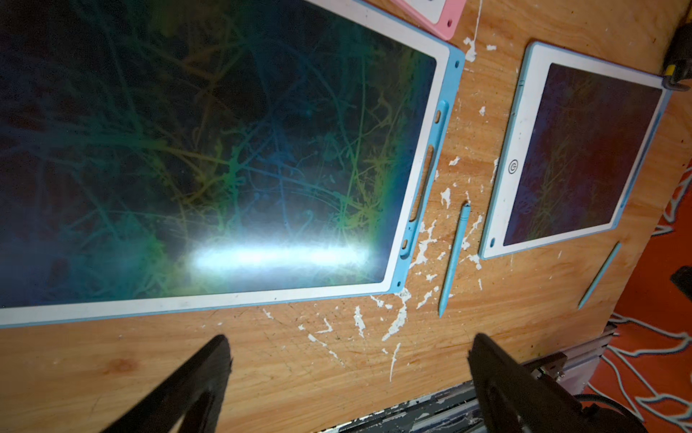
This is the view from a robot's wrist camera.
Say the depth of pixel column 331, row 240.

7.1 inches

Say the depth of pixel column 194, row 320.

6.5 inches

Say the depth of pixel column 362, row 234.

7.5 inches

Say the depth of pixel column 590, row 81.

9.6 inches

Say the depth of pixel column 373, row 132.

6.6 inches

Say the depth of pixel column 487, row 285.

11.3 inches

